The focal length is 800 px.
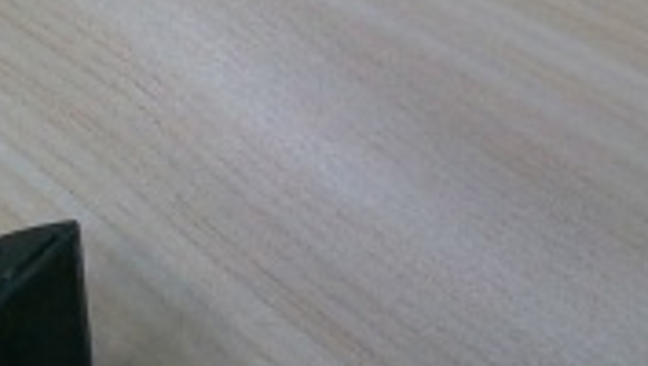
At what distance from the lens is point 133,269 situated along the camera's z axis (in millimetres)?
109

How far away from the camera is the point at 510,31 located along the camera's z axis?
0.403 ft

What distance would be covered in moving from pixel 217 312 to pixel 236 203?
0.016 meters

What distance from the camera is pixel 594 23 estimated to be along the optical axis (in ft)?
0.401

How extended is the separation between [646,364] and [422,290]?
0.030 metres

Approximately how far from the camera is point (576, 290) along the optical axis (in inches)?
4.03

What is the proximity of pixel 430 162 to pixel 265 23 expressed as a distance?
0.036 metres

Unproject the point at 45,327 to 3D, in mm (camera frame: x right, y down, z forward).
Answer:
(-25, 13, 72)

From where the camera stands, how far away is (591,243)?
4.14 inches

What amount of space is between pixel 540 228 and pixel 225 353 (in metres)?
0.045

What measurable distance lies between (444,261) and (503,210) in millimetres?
11

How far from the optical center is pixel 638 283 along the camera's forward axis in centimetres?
10.2

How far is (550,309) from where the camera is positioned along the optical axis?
4.00 inches

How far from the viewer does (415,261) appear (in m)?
0.106

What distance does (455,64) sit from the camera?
0.396 ft

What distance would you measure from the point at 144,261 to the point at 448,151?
1.76 inches

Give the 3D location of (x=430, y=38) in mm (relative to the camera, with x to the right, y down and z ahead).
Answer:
(17, -22, 123)

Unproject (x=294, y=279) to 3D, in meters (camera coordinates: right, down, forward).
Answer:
(-0.004, 0.013, 0.106)
